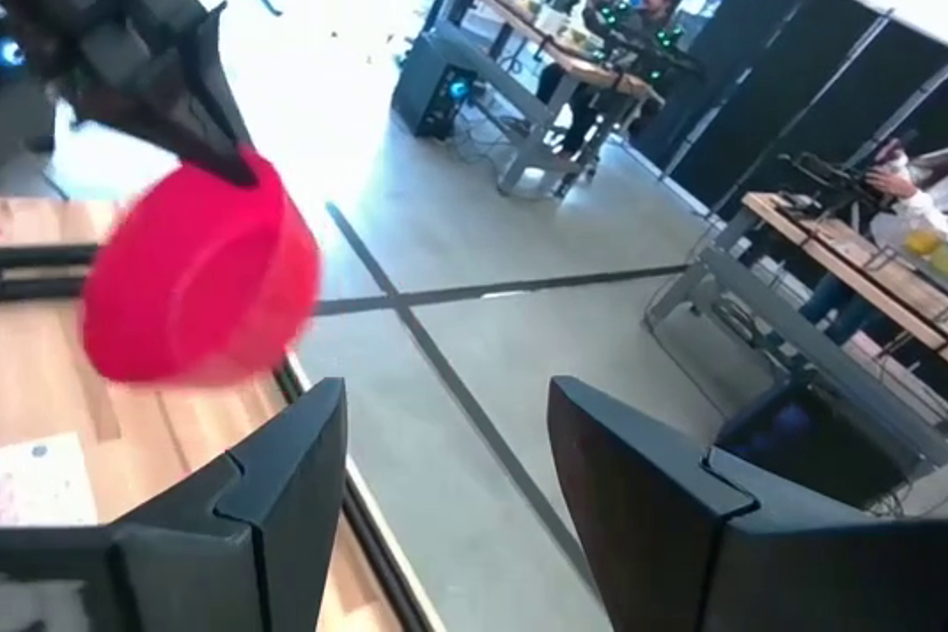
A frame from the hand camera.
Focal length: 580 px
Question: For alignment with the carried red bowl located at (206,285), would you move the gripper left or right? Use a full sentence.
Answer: Horizontally, the carried red bowl located at (206,285) is offset from the gripper to the left.

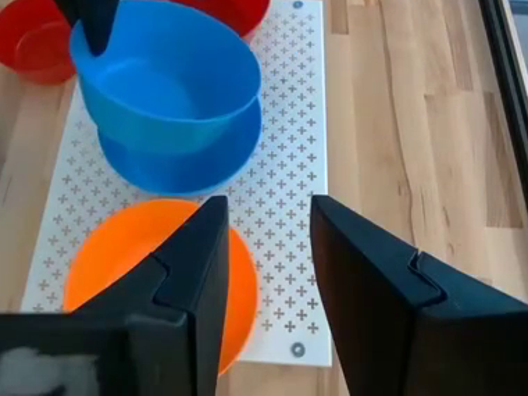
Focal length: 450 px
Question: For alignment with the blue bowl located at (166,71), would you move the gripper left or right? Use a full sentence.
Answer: Horizontally, the blue bowl located at (166,71) is offset from the gripper to the left.

